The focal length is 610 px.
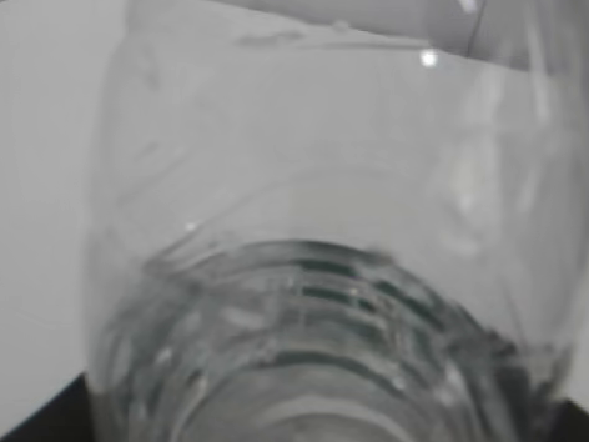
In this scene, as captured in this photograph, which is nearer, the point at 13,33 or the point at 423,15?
the point at 13,33

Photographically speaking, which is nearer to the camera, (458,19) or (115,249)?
(115,249)

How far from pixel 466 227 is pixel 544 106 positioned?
0.236 m

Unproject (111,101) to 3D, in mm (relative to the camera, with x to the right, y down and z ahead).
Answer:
(-107, -70, 355)

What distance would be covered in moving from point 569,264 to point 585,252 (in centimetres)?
1.8

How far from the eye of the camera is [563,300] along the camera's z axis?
271mm

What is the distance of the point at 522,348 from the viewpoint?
239 mm

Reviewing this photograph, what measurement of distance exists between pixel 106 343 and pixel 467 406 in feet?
0.441

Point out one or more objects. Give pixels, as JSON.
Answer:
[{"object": "bottle", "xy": [345, 272]}]

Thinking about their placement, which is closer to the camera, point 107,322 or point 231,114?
point 107,322

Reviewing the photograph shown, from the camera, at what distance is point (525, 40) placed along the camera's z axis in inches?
23.32

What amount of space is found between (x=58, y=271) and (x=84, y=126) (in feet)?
0.401

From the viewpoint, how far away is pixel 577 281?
285 millimetres

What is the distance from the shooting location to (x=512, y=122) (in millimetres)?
449

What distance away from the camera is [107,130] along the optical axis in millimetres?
323

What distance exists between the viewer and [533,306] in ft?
0.864

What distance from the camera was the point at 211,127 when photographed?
349 millimetres

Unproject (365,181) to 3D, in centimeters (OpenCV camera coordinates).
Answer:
(3.8, -2.1, 33.0)
